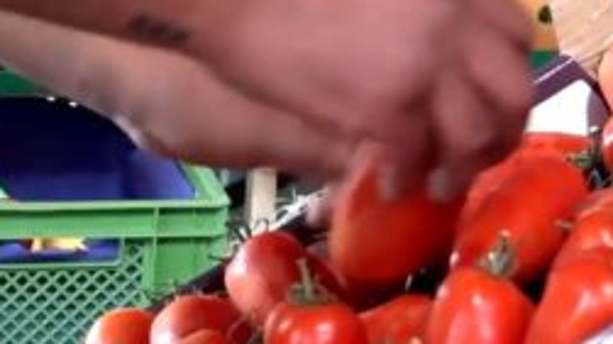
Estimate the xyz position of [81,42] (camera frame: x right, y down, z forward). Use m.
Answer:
(-0.14, -0.08, 1.16)

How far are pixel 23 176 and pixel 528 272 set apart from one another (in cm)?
157

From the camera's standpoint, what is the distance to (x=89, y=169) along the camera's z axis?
8.92ft

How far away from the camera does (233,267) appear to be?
1415mm

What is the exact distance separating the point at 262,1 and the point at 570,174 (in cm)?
56

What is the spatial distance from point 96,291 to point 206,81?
1.30m

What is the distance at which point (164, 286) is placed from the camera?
2.24m

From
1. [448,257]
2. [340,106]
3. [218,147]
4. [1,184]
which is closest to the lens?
[340,106]

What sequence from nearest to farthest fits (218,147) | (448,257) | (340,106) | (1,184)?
(340,106) → (218,147) → (448,257) → (1,184)

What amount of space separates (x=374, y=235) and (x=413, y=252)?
0.04 metres

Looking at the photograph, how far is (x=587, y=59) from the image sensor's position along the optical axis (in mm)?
1573

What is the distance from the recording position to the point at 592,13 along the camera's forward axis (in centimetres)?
158

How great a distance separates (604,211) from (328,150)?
0.94ft

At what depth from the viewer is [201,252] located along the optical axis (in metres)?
2.38

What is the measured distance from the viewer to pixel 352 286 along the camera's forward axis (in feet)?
4.34

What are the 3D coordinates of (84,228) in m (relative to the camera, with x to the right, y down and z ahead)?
(-0.28, 0.07, 2.36)

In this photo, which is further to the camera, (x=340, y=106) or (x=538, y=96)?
(x=538, y=96)

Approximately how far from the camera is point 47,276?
238cm

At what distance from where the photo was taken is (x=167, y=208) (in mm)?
2357

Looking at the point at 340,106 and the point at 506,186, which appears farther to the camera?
the point at 506,186

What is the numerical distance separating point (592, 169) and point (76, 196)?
1.41 m

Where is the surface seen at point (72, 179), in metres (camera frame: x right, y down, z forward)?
(-0.34, 0.01, 2.70)
